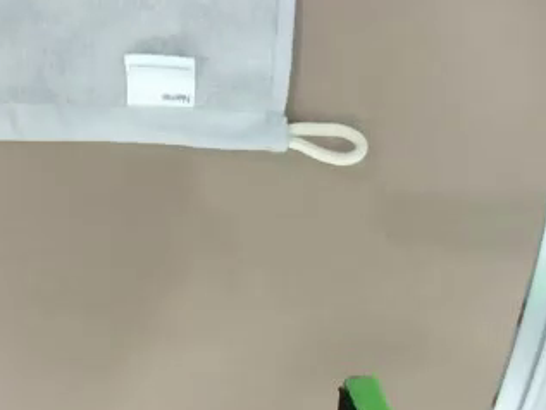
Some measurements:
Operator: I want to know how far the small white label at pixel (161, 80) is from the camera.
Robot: 0.273 m
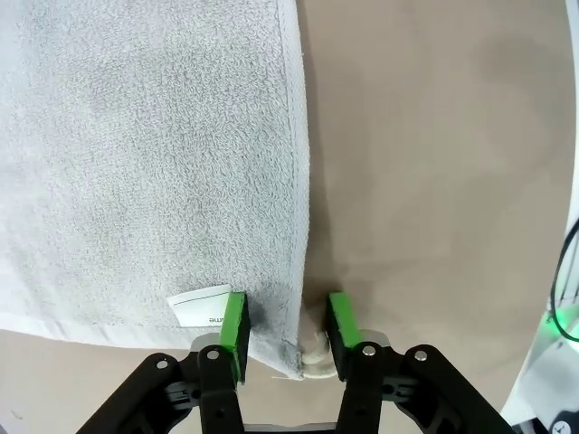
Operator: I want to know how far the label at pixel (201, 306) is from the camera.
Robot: 0.156 m
